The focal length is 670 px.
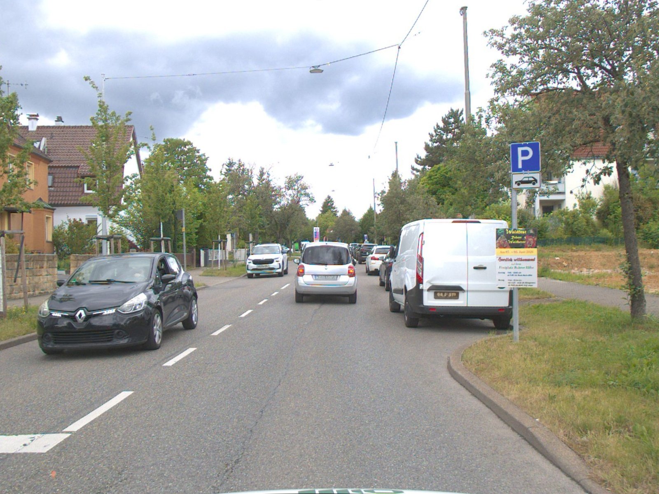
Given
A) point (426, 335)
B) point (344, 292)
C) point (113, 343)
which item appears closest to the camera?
point (113, 343)

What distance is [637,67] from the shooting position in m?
6.62

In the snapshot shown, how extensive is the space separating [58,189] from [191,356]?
41.0m

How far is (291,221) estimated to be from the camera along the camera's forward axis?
71.3 metres

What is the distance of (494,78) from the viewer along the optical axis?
1191 cm

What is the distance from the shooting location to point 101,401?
257 inches

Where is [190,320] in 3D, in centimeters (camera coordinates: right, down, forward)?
(-262, 133, 1251)

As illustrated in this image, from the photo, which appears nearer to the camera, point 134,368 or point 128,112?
point 134,368

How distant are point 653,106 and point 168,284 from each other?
737 centimetres

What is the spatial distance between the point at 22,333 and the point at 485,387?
28.6 ft

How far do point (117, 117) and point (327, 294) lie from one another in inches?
336

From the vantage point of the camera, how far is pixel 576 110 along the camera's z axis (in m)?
9.82

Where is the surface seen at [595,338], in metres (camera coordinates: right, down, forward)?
(3.91, 1.29, 9.86)

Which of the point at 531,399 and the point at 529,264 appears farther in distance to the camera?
the point at 529,264

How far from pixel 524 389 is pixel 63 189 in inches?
1762

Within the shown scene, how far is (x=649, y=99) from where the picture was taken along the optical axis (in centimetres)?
660

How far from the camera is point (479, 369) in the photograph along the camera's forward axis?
7.83 meters

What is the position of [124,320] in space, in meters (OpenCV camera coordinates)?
(-2.92, 1.00, 9.43)

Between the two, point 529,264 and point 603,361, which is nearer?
point 603,361

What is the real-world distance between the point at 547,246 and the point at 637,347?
3457 centimetres

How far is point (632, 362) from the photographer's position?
769cm

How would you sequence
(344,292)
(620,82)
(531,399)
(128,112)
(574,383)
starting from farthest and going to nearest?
1. (128,112)
2. (344,292)
3. (620,82)
4. (574,383)
5. (531,399)

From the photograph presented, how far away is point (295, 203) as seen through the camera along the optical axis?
7533 cm
